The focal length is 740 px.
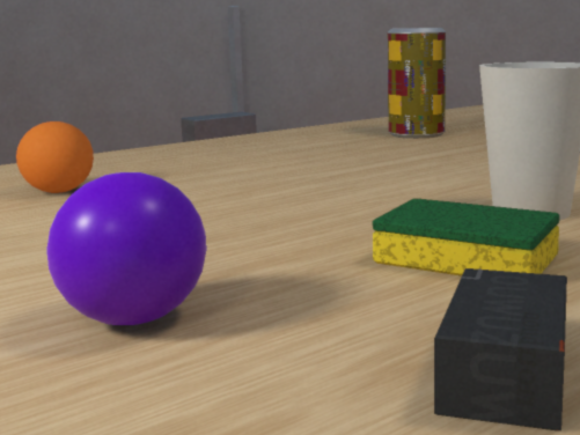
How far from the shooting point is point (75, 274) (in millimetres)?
304

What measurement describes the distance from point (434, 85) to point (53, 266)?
1.890 ft

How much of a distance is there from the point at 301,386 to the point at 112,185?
0.378 feet

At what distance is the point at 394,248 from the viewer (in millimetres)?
391

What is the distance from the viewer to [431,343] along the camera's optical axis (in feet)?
0.986

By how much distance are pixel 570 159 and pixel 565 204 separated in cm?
3.1

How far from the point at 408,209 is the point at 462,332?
0.177 metres

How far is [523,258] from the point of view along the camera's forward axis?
0.352 meters

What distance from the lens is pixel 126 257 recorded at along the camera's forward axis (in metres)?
0.300

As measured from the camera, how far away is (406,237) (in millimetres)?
386

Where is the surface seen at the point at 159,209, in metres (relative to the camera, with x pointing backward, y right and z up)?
(-0.309, -0.053, 0.003)

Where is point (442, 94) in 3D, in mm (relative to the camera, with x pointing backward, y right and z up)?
(-813, 172, 139)

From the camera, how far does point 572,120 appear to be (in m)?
0.445

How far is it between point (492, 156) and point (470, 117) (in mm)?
527

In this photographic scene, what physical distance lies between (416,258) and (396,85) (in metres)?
0.461

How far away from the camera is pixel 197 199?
1.854 feet

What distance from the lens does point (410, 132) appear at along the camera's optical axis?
32.01 inches

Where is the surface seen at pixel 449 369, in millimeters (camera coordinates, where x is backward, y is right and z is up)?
(-240, 52, -50)
